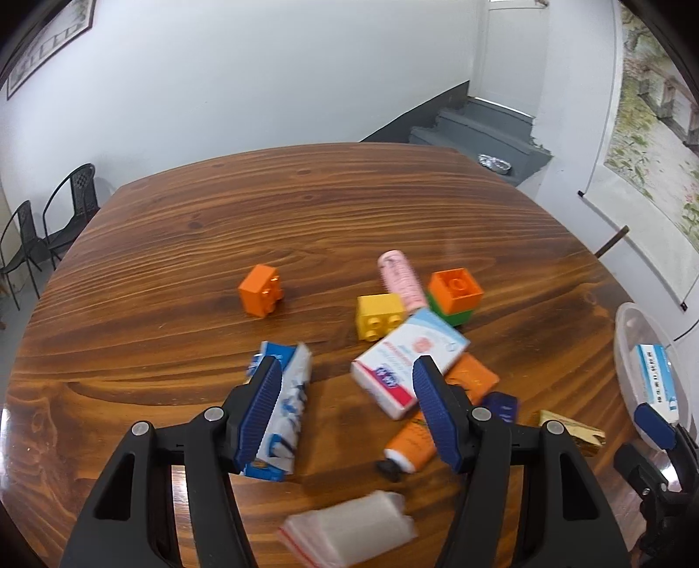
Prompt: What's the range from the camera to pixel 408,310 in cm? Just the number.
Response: 20.7

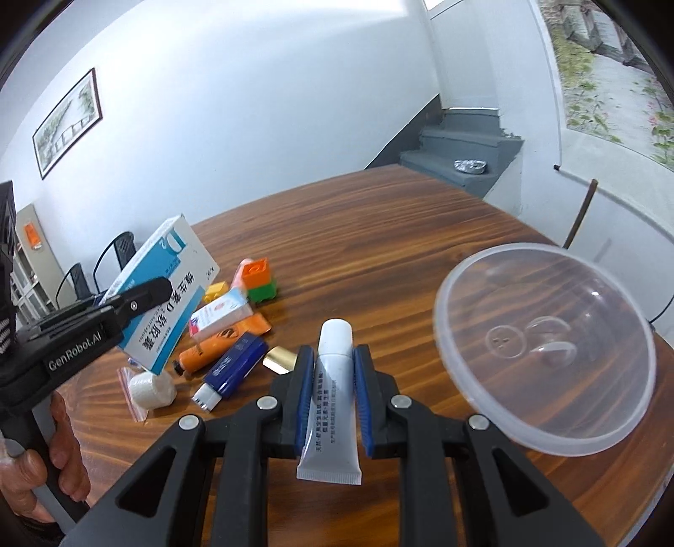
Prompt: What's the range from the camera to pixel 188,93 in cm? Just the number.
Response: 131.4

